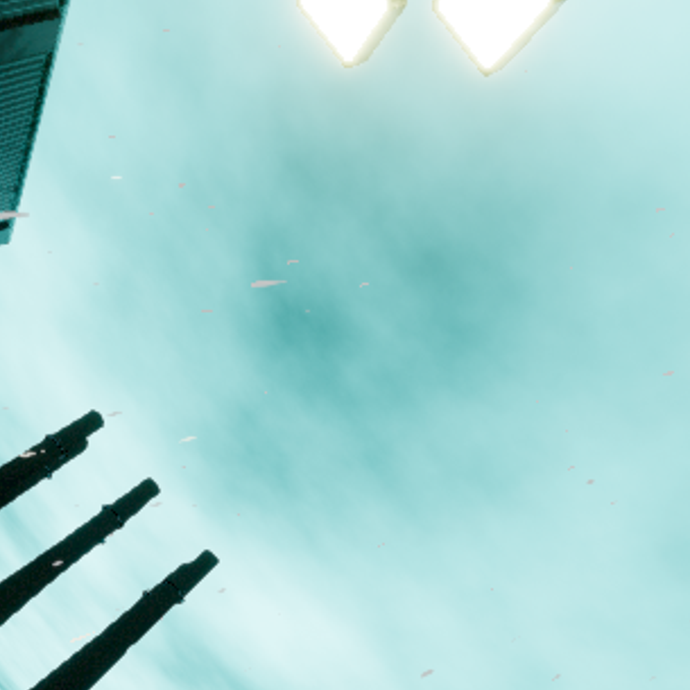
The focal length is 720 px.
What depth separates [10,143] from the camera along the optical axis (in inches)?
751

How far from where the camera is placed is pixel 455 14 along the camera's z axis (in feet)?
17.7

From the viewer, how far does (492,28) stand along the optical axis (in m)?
5.29

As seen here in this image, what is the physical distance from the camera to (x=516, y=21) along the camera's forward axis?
5.17 metres

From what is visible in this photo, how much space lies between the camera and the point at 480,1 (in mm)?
5252
